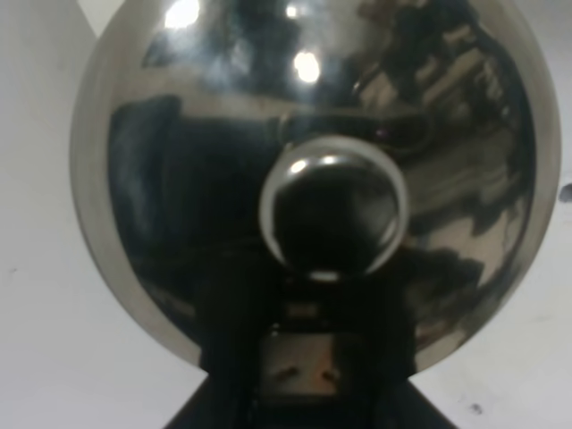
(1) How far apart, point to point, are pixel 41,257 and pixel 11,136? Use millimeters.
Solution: 79 mm.
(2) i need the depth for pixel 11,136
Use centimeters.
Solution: 33.3 cm.
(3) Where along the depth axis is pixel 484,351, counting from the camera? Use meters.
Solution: 0.280 m.
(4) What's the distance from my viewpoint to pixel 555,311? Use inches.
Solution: 9.1 in.
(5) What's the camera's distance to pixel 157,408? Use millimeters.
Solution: 412 mm.
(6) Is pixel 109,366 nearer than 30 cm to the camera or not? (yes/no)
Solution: No.
